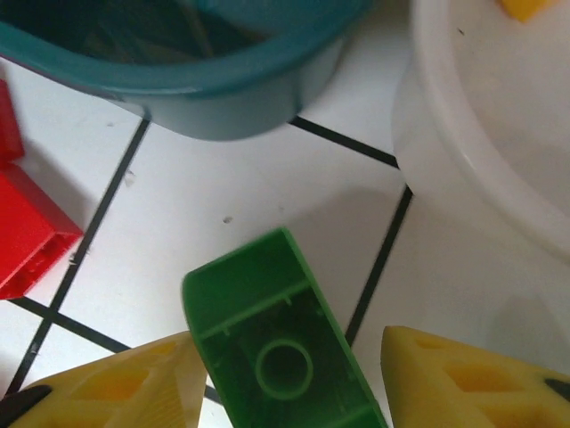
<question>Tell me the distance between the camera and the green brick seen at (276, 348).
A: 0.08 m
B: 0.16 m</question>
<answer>A</answer>
